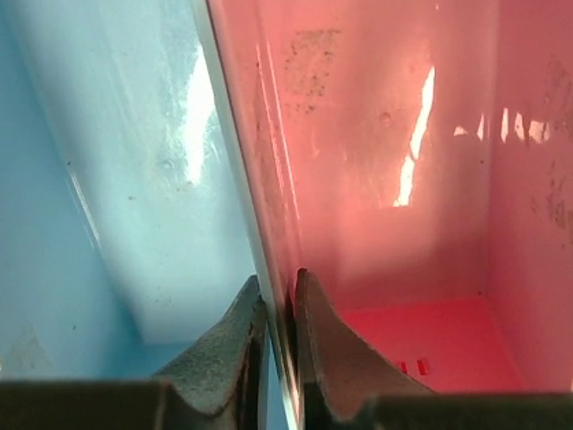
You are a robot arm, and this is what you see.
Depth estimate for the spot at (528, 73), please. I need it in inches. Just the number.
5.5

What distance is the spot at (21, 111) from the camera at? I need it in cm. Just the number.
17.0

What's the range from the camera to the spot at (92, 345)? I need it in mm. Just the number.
191

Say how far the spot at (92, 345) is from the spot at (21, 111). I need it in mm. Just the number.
84

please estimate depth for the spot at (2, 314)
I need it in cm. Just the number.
15.1

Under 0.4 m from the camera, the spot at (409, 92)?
yep

